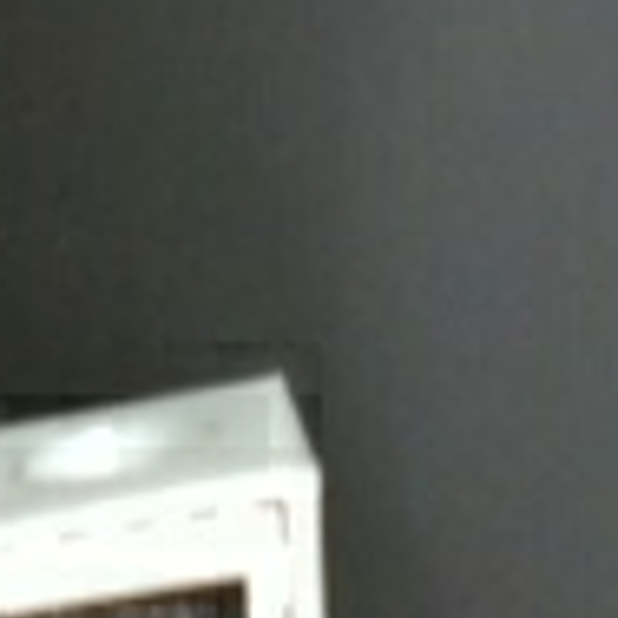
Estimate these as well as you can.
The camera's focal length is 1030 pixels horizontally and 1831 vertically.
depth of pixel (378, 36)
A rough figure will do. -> approximately 10 cm
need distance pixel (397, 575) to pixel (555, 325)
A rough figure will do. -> approximately 2 cm
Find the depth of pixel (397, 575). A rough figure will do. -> approximately 10 cm
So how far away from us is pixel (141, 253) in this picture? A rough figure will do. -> approximately 10 cm
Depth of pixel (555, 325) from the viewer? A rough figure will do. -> approximately 10 cm
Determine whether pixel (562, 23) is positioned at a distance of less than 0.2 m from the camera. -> yes
